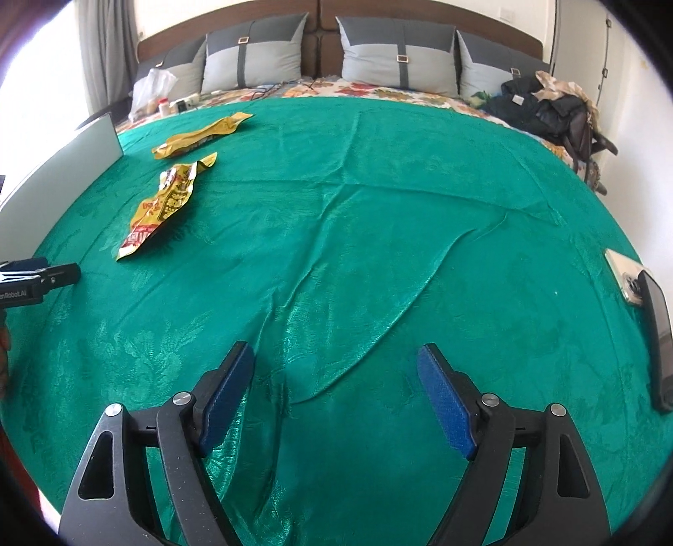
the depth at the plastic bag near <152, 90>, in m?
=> 0.887 m.
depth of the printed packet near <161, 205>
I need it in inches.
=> 7.0 in.
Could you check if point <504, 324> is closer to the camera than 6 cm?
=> No.
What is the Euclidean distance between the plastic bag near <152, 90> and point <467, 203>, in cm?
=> 163.8 cm.
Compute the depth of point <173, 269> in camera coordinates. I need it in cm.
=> 15.5 cm.
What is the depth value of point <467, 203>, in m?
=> 0.200 m.
